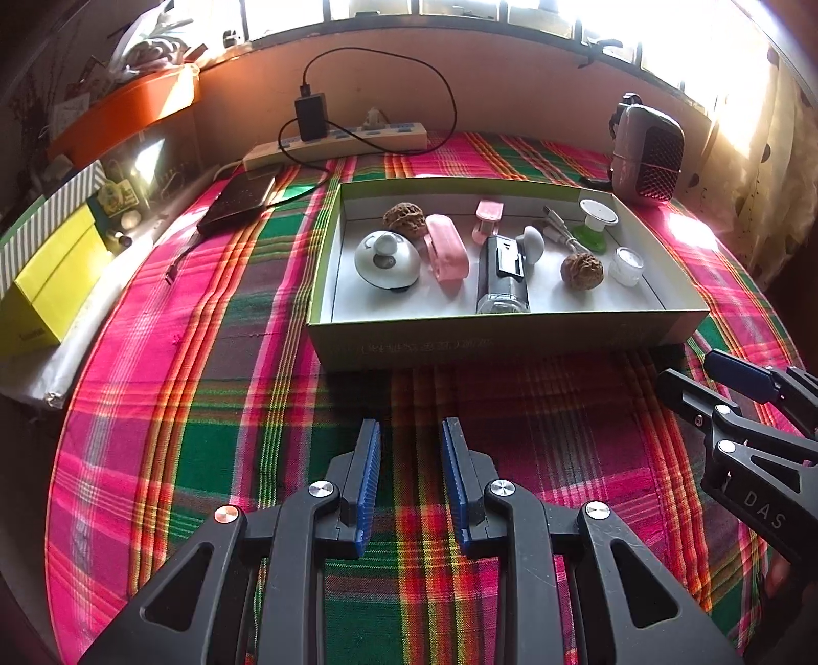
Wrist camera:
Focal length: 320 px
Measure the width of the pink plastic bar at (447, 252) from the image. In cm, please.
2.1 cm
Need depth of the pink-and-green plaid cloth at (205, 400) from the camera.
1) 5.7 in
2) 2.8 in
1) 5.7 in
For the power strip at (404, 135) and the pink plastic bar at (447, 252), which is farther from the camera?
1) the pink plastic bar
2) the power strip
2) the power strip
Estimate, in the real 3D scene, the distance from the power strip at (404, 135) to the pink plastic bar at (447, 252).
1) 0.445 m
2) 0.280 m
2) 0.280 m
